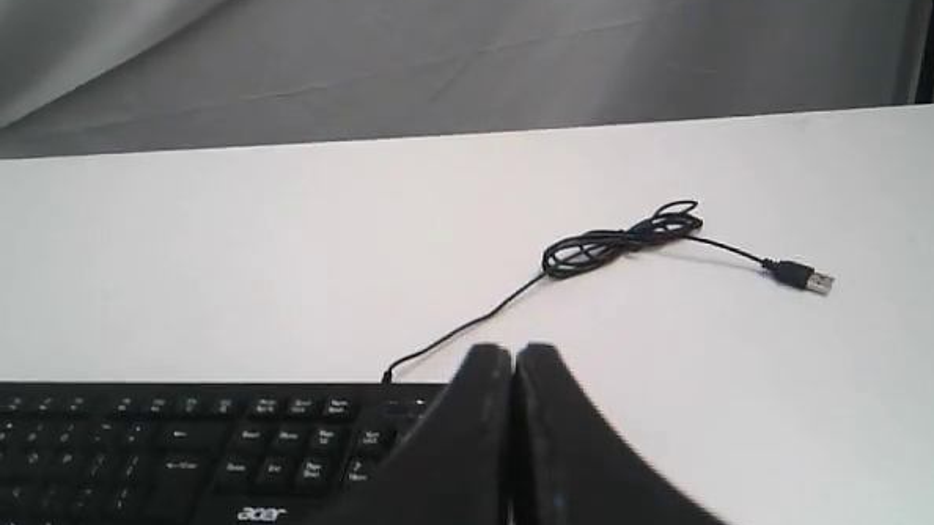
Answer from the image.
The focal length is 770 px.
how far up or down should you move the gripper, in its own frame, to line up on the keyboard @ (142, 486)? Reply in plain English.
Around 172mm down, I think.
